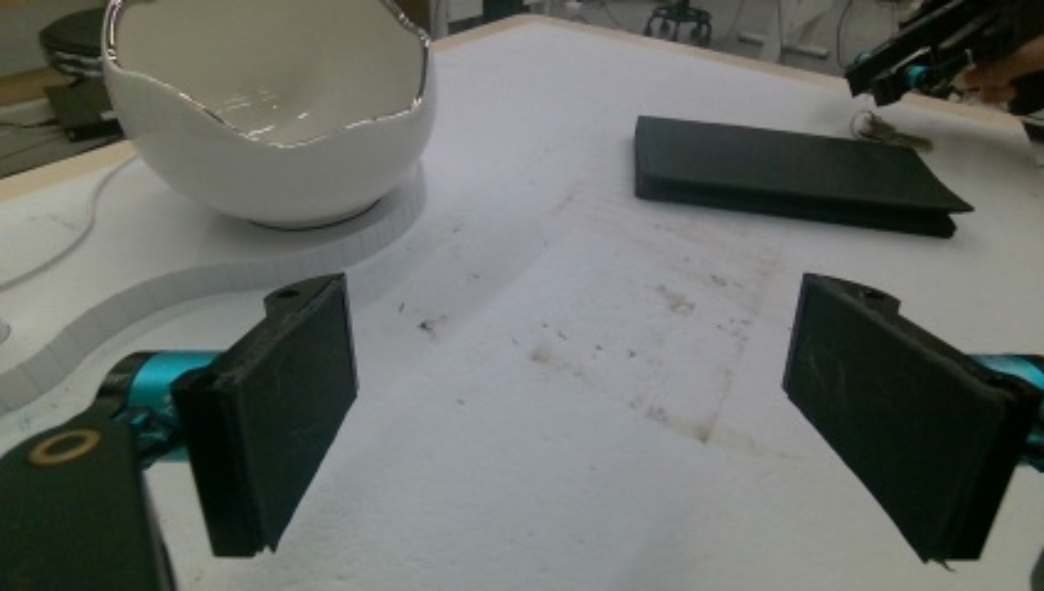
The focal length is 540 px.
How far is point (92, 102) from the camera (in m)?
1.74
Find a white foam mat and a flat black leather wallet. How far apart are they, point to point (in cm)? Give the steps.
White foam mat: pixel (555, 306), depth ~ 24.6 cm
Flat black leather wallet: pixel (791, 173), depth ~ 32.6 cm
Difference in the image plane ~ 17.0 cm
Depth difference = 32.6 - 24.6 = 8.0 cm
Distance = sqrt(difference in the image plane**2 + depth difference**2) = sqrt(17.0**2 + 8.0**2) = 18.8 cm
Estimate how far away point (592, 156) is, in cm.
37.1
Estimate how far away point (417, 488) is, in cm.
17.2
